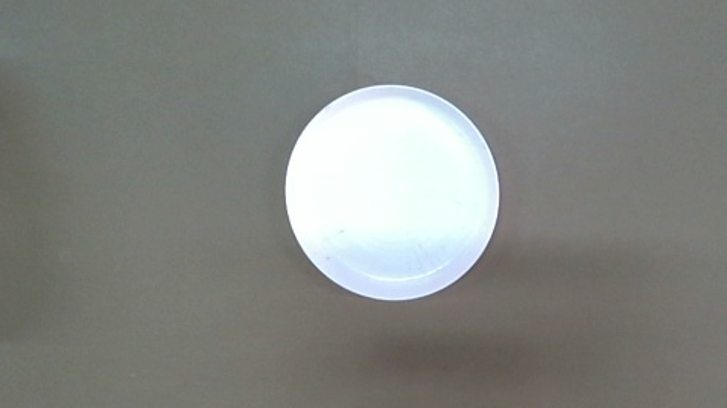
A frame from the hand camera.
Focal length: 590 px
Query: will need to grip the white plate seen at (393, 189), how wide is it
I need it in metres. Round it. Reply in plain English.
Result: Probably around 0.18 meters.
